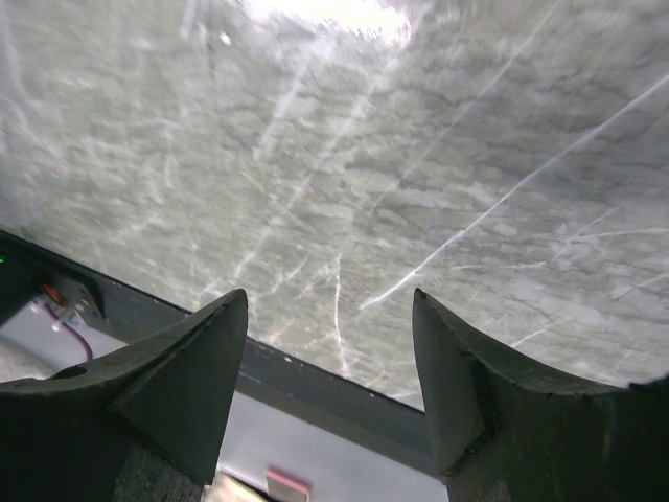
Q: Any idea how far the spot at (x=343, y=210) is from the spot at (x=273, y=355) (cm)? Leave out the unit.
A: 19.8
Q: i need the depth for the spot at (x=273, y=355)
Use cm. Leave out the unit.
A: 36.9
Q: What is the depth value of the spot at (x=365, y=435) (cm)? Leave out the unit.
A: 40.6
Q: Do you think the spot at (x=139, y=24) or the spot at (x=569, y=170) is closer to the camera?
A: spot at (x=569, y=170)
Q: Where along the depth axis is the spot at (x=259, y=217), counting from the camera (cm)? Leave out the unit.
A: 24.9
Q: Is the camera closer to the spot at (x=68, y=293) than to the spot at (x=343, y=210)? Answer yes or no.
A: No
